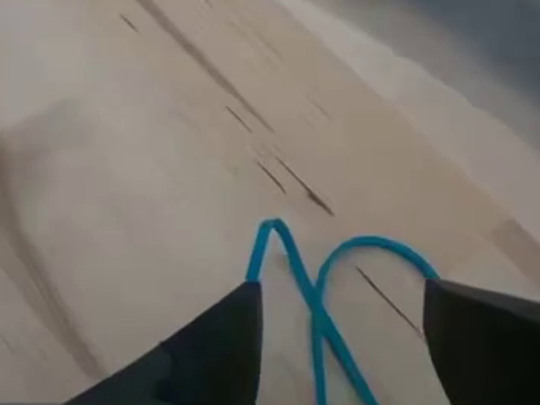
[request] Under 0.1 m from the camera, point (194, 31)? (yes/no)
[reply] no
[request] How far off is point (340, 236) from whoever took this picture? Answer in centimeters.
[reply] 15.2 cm
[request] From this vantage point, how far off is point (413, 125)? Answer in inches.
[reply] 7.0 in
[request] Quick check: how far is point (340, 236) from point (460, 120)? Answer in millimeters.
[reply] 69 mm
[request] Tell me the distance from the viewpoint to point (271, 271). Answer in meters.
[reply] 0.145 m
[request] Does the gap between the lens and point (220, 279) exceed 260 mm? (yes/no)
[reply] no
